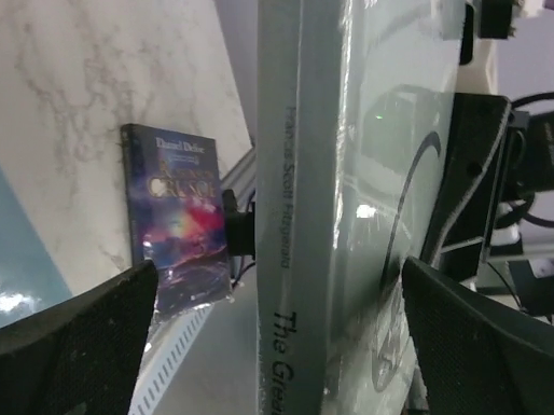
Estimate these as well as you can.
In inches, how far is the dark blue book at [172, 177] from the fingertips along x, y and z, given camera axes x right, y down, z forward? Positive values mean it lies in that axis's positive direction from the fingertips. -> (-4.9, -2.1, 13.6)
